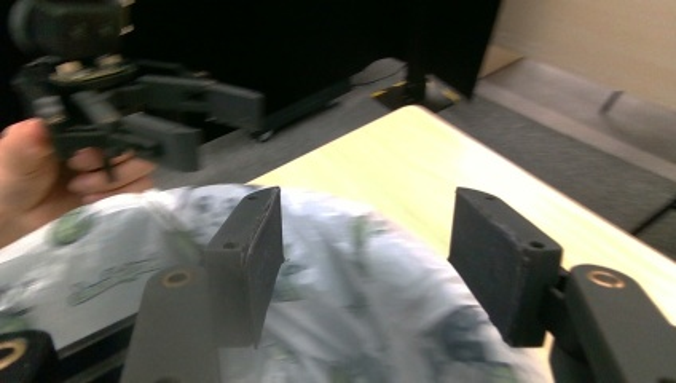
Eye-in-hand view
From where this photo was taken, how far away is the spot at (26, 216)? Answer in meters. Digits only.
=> 0.241
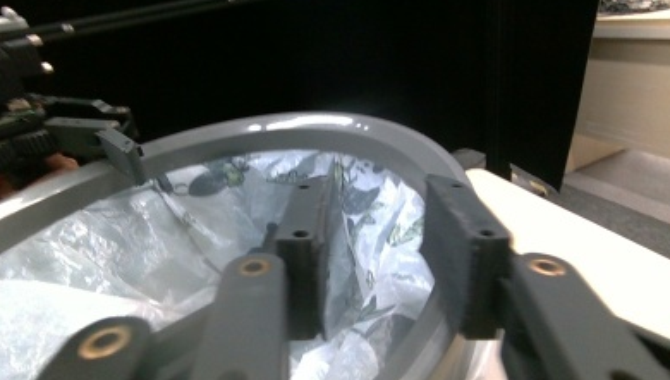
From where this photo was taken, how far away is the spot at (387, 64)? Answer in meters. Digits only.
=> 1.489
